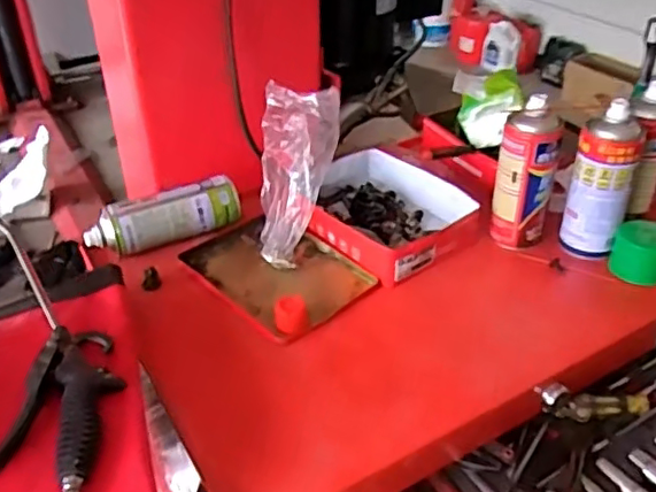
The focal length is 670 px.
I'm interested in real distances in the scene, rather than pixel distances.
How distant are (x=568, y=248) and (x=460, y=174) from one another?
0.212m

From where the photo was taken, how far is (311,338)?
0.693 meters

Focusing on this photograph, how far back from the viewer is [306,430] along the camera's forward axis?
58.0 centimetres

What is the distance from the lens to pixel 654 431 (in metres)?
0.710

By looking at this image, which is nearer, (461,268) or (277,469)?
(277,469)

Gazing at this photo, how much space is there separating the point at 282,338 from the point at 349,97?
1.673ft

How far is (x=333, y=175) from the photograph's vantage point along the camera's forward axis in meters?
0.927

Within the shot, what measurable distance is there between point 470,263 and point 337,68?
0.410 meters

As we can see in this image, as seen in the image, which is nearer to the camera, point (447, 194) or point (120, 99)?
point (447, 194)

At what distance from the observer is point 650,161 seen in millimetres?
779

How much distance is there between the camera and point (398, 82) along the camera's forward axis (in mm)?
1092

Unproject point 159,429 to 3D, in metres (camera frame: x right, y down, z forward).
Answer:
(-0.186, 0.201, 0.728)

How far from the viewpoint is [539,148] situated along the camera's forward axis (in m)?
0.746

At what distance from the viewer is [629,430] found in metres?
0.713

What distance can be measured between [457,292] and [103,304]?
385 mm

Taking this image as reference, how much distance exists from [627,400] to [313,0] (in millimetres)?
645

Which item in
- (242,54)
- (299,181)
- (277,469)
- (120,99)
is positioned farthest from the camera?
(120,99)

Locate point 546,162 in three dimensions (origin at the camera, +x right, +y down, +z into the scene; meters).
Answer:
(0.246, -0.094, 0.756)

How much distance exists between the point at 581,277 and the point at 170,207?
49.5 cm

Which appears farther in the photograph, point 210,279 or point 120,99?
point 120,99

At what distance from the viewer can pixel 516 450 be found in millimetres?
688

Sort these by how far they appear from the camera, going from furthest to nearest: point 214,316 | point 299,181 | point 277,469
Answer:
point 299,181, point 214,316, point 277,469

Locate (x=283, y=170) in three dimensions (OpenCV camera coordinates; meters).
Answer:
(-0.055, -0.091, 0.809)
